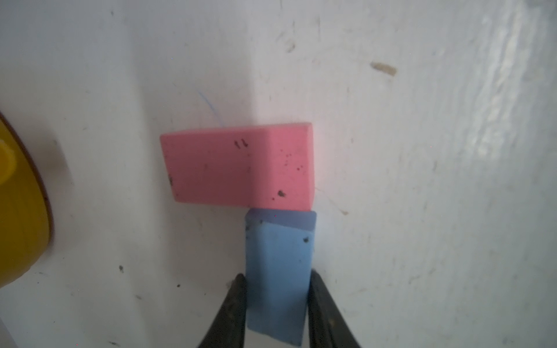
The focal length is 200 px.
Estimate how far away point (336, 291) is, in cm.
9.4
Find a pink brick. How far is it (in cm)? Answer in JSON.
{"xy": [238, 166], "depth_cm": 7.2}
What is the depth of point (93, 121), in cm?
10.5
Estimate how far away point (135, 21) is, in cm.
8.3
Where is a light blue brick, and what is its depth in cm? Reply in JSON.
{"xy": [279, 247], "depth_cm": 7.6}
